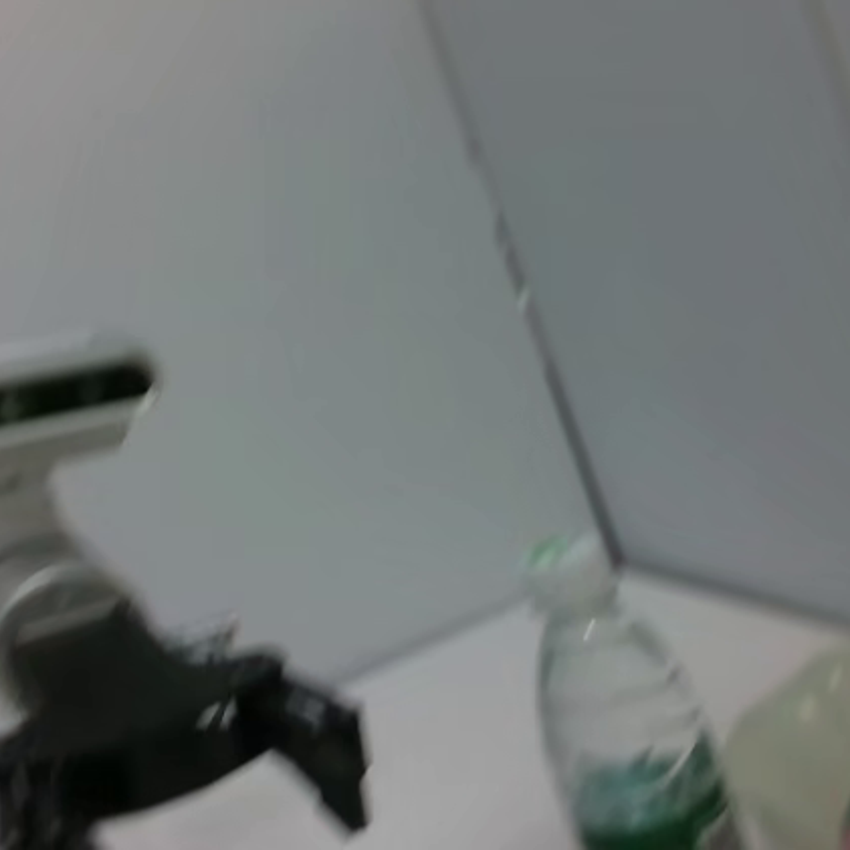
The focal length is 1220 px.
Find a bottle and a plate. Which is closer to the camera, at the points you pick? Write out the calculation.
Bottle: at (614, 731), depth ~ 42.9 cm
Plate: at (838, 731), depth ~ 55.2 cm
Compare the depths: 42.9 < 55.2
Closer to the camera: bottle
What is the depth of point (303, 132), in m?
0.901
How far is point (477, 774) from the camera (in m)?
0.692
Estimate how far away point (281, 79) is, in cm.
89.5
